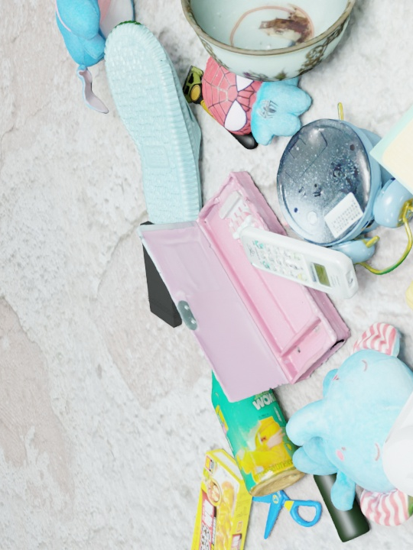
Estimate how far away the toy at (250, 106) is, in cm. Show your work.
Endpoints: (201, 80), (310, 106)
Actual size ≈ 11.8 cm
Size in the image = √((310 - 201)² + (106 - 80)²) = 112 px
Focal length ≈ 700 px
Distance from the camera = focal length × actual size / size in the image = 700 × 11.8 / 112 = 73.8 cm
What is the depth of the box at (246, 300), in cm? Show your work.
Endpoints: (201, 210), (303, 379)
Actual size ≈ 20.8 cm
Size in the image = √((303 - 201)² + (379 - 210)²) = 197 px
Distance from the camera = focal length × actual size / size in the image = 700 × 20.8 / 197 = 73.9 cm
